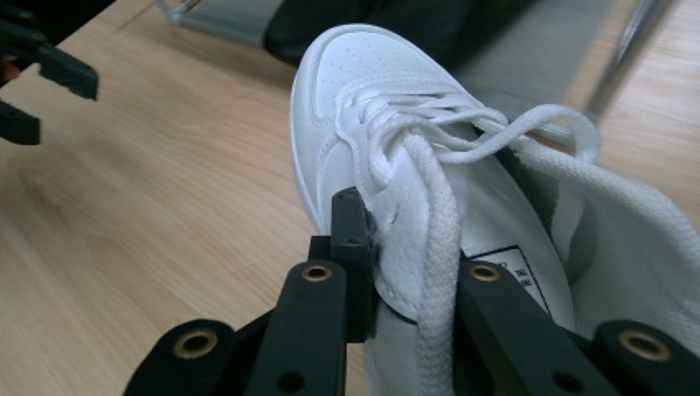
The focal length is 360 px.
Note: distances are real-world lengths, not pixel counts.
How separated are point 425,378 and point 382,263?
2.5 cm

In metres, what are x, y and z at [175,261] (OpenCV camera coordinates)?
(-0.129, 0.048, 0.266)

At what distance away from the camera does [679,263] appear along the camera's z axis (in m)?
0.077

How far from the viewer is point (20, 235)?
314 millimetres

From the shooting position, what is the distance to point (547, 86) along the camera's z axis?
271 mm

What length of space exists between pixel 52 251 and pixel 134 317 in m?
0.115

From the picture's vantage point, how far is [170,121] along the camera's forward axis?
35.0 cm

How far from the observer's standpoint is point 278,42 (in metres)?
0.317

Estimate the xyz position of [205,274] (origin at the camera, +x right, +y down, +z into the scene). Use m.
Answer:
(-0.102, 0.055, 0.255)

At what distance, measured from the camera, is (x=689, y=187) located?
21.5cm

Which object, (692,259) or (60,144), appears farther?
(60,144)

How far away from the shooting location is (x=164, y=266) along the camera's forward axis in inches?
10.45

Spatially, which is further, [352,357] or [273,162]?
[273,162]

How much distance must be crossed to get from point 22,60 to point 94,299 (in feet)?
0.576

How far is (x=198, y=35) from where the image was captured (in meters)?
0.416

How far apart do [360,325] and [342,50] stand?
0.143m

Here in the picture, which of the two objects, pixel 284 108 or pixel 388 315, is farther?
pixel 284 108

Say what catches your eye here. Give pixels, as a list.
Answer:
- laces (438, 215)
